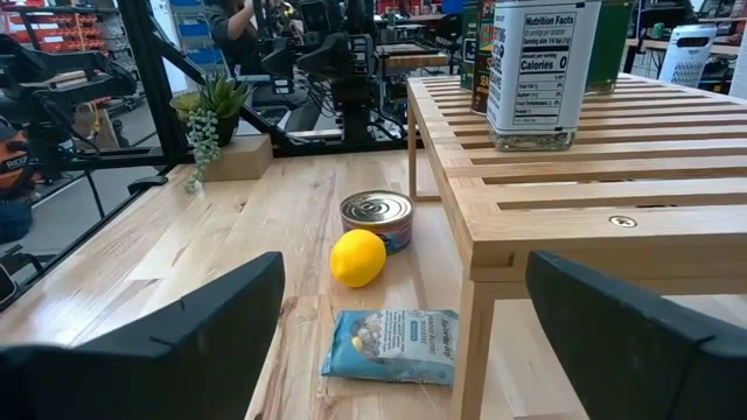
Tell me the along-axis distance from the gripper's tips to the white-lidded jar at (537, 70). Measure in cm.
10.8
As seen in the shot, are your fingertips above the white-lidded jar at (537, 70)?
no
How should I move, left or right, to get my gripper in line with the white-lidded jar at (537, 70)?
right
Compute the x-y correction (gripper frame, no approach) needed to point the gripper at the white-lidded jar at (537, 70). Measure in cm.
right 7.4, up 5.5
